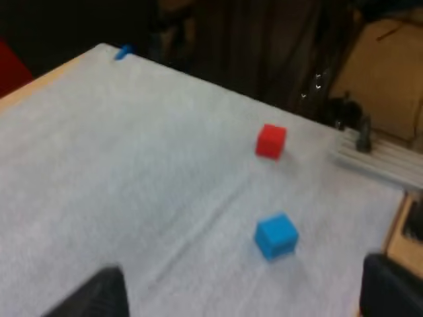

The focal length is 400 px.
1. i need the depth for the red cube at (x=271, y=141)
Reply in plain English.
About 647 millimeters.
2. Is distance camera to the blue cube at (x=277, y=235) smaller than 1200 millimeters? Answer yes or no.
Yes
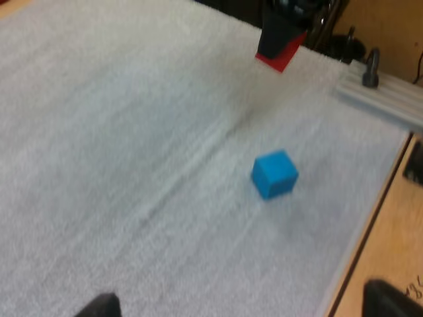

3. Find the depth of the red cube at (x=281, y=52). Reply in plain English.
Maybe 435 millimeters.
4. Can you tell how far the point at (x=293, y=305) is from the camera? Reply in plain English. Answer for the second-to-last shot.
It's 481 millimeters away.
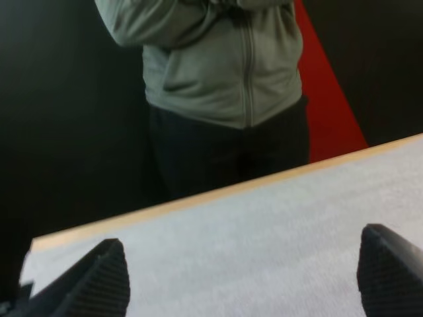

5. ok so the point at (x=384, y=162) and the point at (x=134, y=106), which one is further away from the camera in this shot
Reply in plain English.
The more distant is the point at (x=134, y=106).
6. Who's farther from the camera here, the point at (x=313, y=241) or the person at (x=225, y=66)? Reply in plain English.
The person at (x=225, y=66), it's more distant.
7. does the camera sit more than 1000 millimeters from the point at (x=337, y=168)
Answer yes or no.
No
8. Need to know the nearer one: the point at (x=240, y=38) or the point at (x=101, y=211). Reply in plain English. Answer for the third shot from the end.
The point at (x=101, y=211) is closer to the camera.
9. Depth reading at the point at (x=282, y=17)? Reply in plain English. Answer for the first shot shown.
Close to 1457 millimeters.
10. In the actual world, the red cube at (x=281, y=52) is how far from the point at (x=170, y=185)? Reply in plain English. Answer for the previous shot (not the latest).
Close to 204 millimeters.
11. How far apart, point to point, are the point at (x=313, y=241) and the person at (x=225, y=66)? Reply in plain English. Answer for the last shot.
Approximately 341 millimeters.
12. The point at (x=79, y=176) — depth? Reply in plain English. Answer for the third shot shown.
903 millimeters or so.
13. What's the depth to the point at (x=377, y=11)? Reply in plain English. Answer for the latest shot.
1023 millimeters or so.
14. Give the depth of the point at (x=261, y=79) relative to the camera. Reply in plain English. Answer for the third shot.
The camera is 768 millimeters from the point at (x=261, y=79).
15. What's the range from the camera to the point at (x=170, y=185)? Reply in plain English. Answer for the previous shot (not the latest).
That's 499 millimeters.
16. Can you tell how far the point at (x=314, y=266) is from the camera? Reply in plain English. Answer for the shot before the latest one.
Roughly 449 millimeters.
